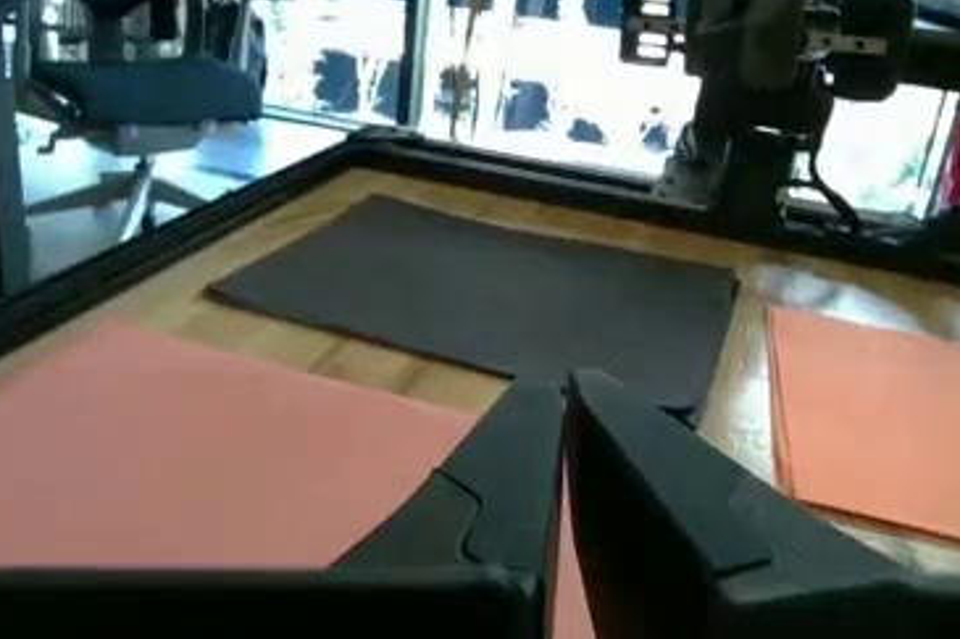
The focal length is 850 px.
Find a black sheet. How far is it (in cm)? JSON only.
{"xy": [480, 295], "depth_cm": 56.5}
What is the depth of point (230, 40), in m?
2.650
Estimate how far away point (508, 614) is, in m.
0.034
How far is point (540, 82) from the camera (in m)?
3.235
